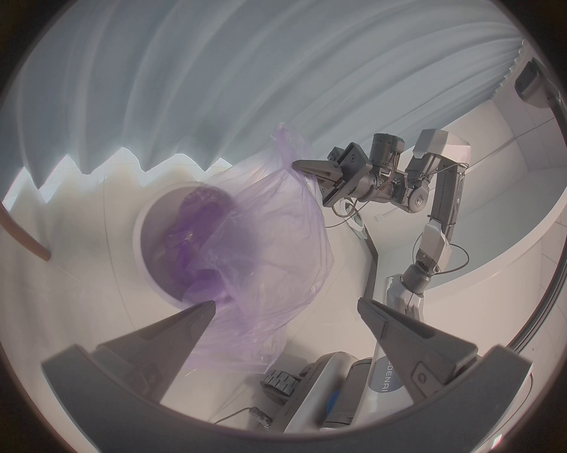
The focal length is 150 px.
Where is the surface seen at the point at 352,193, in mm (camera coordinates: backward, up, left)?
(-244, 57, -118)

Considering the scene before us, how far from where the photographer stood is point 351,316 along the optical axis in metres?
0.844

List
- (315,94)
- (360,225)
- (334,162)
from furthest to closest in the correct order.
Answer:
(360,225), (315,94), (334,162)

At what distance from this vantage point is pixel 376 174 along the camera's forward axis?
0.236 m

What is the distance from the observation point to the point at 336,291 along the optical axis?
84.5 cm

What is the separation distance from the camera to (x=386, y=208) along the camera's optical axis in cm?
160.1

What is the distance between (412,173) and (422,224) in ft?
5.499

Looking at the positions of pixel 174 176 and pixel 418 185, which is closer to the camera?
pixel 418 185

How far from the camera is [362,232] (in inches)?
63.83

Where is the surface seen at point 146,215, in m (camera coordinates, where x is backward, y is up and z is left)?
(-0.174, 0.017, 0.198)

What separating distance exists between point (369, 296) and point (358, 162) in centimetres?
124.6

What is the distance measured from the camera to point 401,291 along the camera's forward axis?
0.331 meters

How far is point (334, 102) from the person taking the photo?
19.21 inches

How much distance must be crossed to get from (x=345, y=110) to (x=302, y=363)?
3.316ft

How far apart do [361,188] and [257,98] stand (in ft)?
1.152

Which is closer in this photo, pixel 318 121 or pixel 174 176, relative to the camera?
pixel 174 176

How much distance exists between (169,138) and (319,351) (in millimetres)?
932

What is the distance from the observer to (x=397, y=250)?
154.5 cm

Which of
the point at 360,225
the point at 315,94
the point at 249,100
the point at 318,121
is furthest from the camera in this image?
the point at 360,225

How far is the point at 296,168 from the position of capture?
198 millimetres

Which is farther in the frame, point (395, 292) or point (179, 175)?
point (179, 175)

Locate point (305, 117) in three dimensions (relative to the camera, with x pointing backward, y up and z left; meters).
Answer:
(-0.471, 0.390, -0.079)

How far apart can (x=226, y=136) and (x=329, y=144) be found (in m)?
0.584
